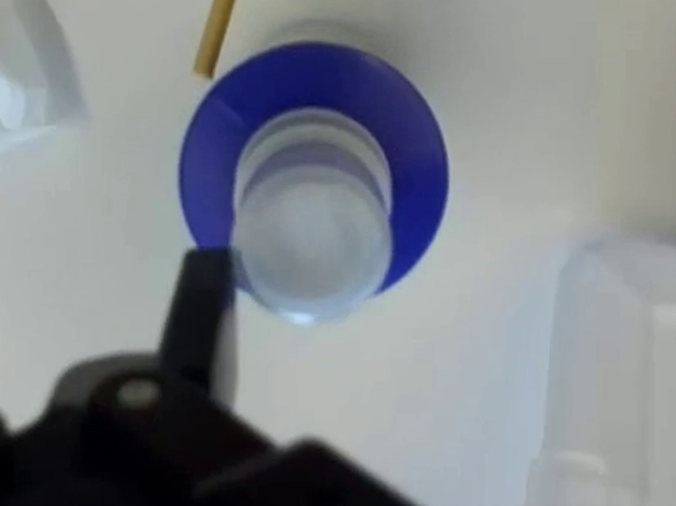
Give me the range from the camera to the spot at (128, 22). Measure in cm.
34.0cm.
For this photo, is the spot at (329, 477) or the spot at (611, 318) closer to the camera?
The spot at (329, 477).
Let me know the depth of the spot at (592, 41). Measure in cm.
34.7cm.
